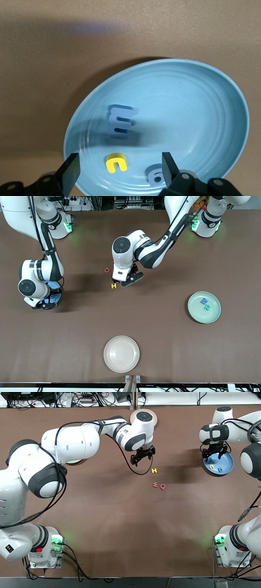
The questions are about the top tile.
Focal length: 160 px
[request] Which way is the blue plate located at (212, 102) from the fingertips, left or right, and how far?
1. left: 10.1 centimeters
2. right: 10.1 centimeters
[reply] 2
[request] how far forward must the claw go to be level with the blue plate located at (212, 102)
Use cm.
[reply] 1.6 centimeters
